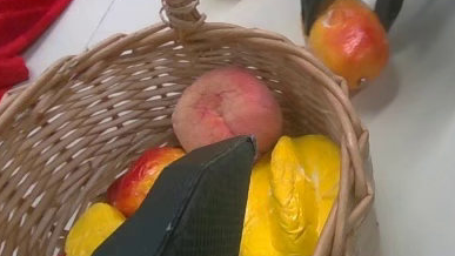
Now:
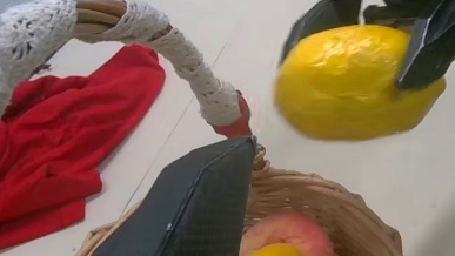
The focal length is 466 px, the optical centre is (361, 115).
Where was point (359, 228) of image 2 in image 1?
[303, 83]
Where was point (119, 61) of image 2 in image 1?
out of view
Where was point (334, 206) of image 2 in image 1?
[277, 62]
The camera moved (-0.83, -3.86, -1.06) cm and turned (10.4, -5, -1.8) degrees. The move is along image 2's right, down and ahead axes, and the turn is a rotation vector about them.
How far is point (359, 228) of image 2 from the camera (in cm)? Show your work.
In image 1: (303, 83)
Lens distortion: small
With the camera's turn undone = (303, 83) rotated by (-10.4, 5, 1.8) degrees = (344, 167)
Disparity in y = 167 - 228 = -61 px
Pixels from centre = 167 - 115 = 52 px
Depth = (focal length * move down - pixels from centre * move ahead) / disparity = (466 * (-3.86) - 52 * (-1.06)) / (-61) = (-1798.76 - (-55.12)) / (-61) = -1743.64 / (-61) = 28.6 cm
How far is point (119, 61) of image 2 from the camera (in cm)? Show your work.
In image 1: out of view, so can't triangulate
Depth: about 57.1 cm
